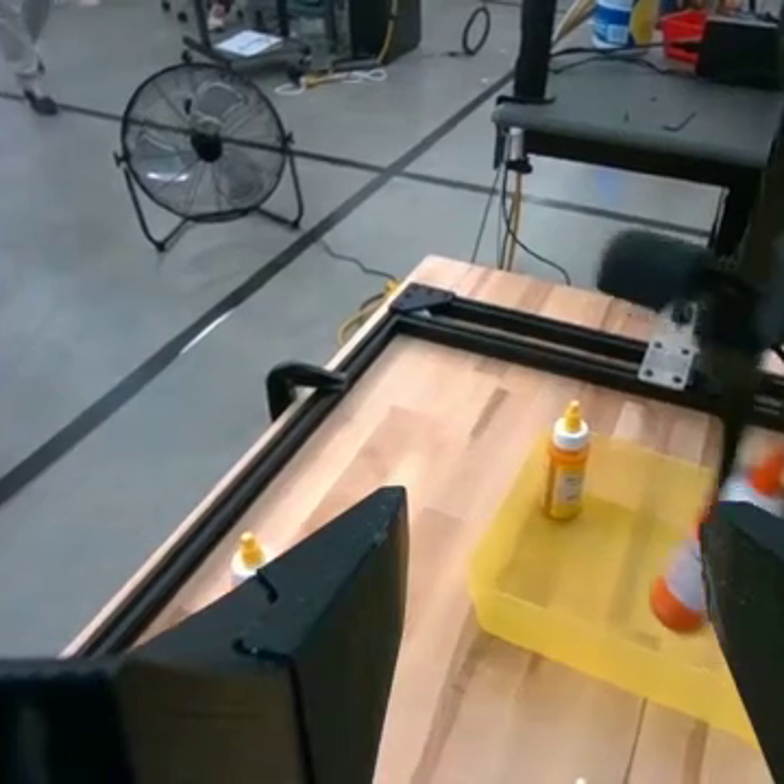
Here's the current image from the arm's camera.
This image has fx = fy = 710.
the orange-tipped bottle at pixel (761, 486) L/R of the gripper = Right.
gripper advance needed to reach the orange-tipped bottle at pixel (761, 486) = 18.0 centimeters.
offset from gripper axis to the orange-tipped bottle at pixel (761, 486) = 10.4 centimeters right, 8.6 centimeters down.
